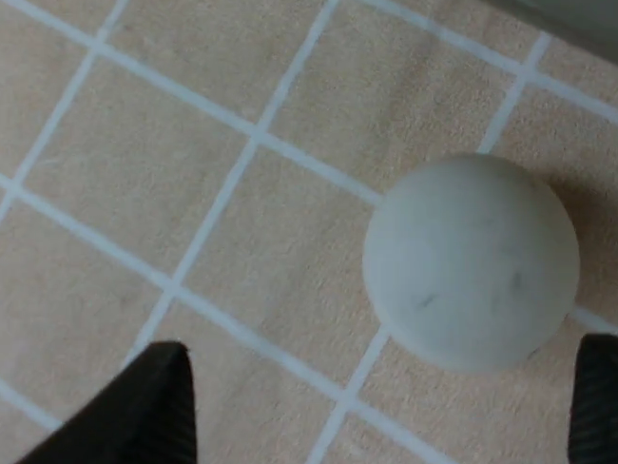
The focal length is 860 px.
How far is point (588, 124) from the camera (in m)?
0.18
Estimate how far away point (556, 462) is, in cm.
17.2
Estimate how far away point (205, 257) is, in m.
0.20
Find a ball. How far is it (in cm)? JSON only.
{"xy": [469, 254], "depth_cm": 14.5}
